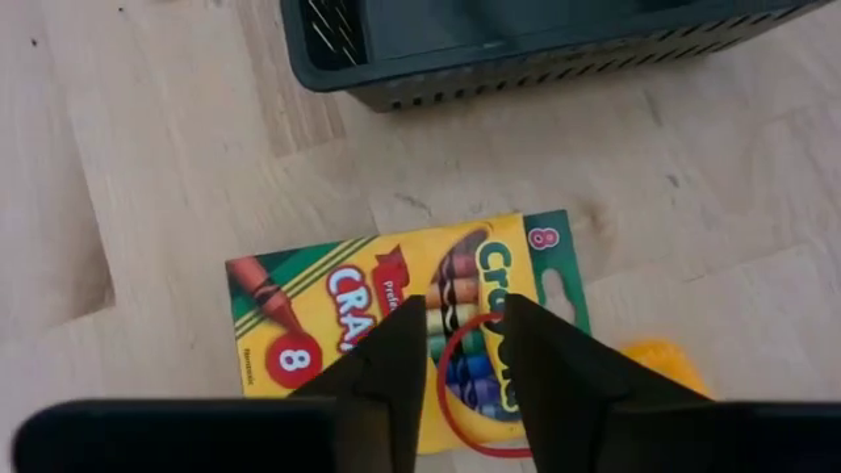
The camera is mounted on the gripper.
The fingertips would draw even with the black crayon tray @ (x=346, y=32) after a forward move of six centimetres.
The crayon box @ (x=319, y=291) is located six centimetres from the end effector's fingertips.
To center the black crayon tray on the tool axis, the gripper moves four centimetres left and seven centimetres up.
